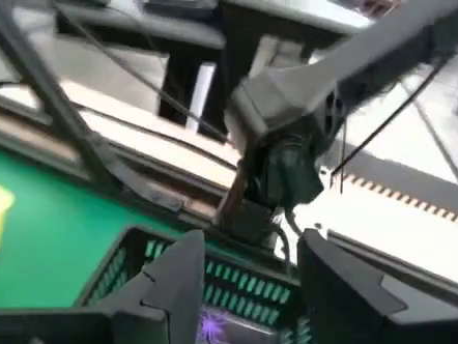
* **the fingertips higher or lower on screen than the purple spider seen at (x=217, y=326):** higher
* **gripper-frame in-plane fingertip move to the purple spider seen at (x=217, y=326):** left by 0.013 meters and down by 0.134 meters
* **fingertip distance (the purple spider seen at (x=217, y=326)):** 0.171 meters
